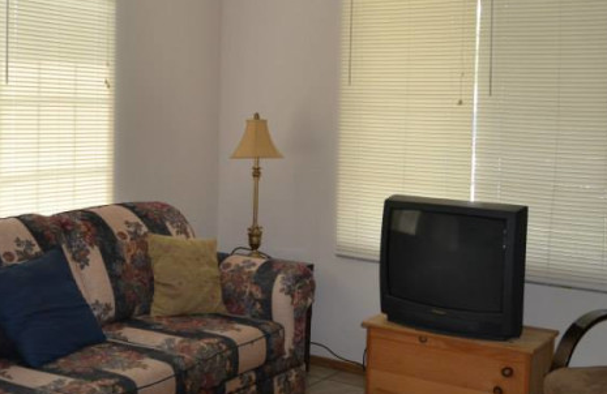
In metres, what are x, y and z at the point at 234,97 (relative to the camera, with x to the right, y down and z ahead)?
(-0.41, -0.59, 5.20)

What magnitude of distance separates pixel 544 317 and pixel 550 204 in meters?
0.55

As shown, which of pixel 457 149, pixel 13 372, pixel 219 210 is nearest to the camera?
pixel 13 372

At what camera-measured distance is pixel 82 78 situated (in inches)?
170

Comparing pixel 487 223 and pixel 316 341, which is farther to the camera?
pixel 316 341

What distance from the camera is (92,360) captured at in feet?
10.7

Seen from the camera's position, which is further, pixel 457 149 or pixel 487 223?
pixel 457 149

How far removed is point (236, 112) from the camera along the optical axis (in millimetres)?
5204

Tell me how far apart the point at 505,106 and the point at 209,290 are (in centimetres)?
170

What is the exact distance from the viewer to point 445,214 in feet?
12.9

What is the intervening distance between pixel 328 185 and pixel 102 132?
129 centimetres

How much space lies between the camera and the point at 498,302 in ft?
12.5

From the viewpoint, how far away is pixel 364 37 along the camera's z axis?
4.73 metres

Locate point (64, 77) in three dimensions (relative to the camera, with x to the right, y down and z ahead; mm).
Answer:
(-1162, -580, 4201)

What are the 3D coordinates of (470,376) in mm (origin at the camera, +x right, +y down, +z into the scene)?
(714, 768, 3868)

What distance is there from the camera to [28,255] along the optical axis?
355 centimetres

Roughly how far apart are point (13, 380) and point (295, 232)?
7.46 ft

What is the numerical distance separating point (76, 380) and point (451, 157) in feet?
7.52

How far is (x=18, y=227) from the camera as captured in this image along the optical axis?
11.9ft

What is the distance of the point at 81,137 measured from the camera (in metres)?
4.33

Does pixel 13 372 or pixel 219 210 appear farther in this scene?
pixel 219 210

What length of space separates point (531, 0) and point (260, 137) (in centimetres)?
151

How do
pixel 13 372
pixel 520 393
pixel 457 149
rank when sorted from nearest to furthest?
pixel 13 372 → pixel 520 393 → pixel 457 149
